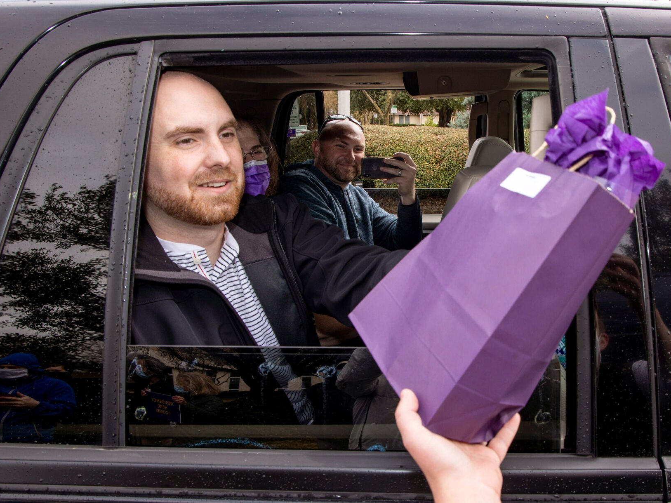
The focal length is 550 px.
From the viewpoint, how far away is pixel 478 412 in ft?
2.62

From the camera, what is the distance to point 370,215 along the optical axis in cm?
328

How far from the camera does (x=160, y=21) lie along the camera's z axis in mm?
1089

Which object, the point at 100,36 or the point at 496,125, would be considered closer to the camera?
the point at 100,36

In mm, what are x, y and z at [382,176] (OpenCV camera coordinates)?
(247, -394, 2875)

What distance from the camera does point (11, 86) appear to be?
3.55 feet

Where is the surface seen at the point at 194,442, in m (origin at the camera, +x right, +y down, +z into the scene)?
(-0.27, 0.37, 1.05)

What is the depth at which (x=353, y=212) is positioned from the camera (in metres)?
3.18

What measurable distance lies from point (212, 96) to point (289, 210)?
1.49ft

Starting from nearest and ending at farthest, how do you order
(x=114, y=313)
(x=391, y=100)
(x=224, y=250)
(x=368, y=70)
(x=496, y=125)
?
(x=114, y=313), (x=224, y=250), (x=368, y=70), (x=496, y=125), (x=391, y=100)

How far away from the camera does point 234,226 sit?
1720 millimetres

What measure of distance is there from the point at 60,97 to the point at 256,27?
1.35ft

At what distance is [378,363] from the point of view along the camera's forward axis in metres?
0.88

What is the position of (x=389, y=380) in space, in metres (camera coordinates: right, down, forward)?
(0.09, 0.20, 0.87)

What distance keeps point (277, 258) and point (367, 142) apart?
20.3ft

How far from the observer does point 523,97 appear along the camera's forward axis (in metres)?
3.25

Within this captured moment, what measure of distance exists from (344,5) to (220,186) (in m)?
0.63

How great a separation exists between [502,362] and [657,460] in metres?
0.46

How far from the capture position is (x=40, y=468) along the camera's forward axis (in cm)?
101

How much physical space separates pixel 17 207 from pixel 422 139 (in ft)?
24.1

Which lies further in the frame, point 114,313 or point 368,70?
point 368,70

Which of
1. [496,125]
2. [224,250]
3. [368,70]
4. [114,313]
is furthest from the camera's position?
[496,125]
